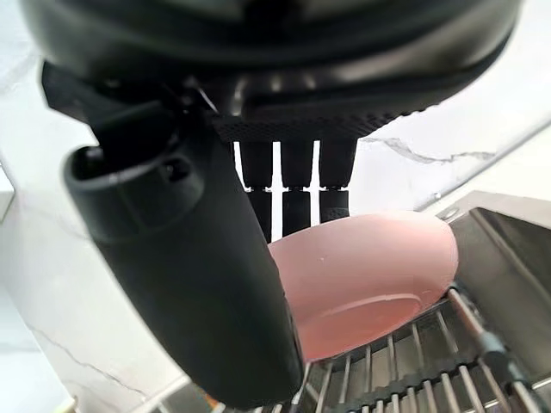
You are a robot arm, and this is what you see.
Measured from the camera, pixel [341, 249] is 10 cm away.
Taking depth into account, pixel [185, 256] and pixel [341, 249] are 6 cm apart.
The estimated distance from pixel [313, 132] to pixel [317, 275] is 5 cm.
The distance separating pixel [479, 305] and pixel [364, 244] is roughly 25 cm.
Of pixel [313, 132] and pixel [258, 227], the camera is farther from pixel [313, 132].
